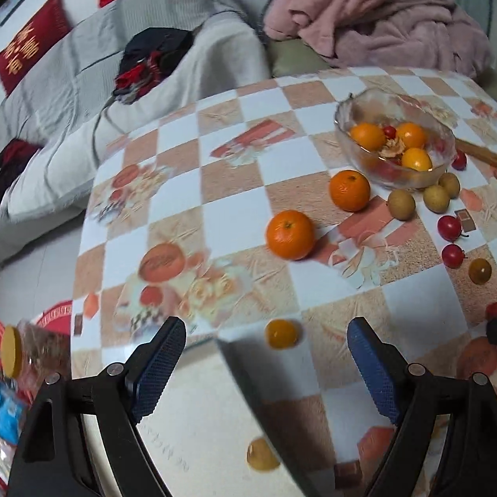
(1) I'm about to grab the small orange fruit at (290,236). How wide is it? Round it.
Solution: 0.04m
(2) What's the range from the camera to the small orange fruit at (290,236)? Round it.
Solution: 0.18m
